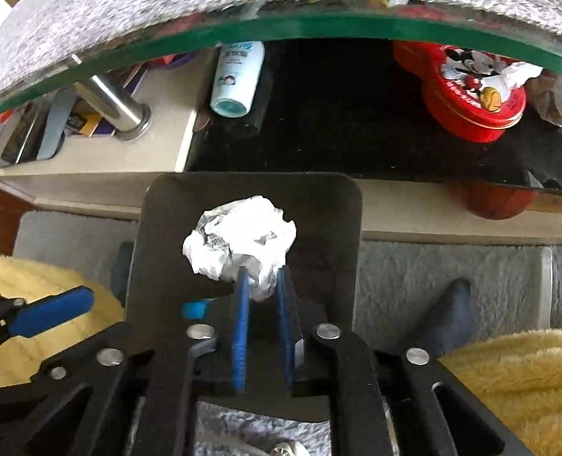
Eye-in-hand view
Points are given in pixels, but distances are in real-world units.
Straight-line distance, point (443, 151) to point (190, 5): 24 cm.
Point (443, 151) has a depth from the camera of 23 cm.
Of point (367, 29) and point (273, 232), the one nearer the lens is point (367, 29).
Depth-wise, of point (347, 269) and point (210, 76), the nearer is point (347, 269).
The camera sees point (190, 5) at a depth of 9 cm.
